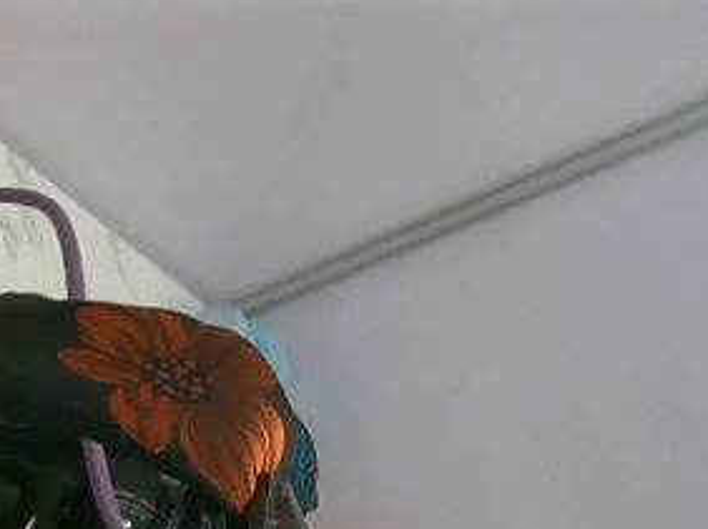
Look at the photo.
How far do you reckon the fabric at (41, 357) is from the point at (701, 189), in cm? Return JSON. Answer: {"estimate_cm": 106.3}
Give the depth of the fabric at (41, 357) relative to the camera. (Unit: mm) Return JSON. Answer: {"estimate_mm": 149}
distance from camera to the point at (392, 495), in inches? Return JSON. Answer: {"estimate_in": 43.6}
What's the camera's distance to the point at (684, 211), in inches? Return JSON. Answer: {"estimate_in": 44.0}
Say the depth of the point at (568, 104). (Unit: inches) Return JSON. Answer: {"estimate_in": 43.4}
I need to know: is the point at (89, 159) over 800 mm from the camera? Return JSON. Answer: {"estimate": true}
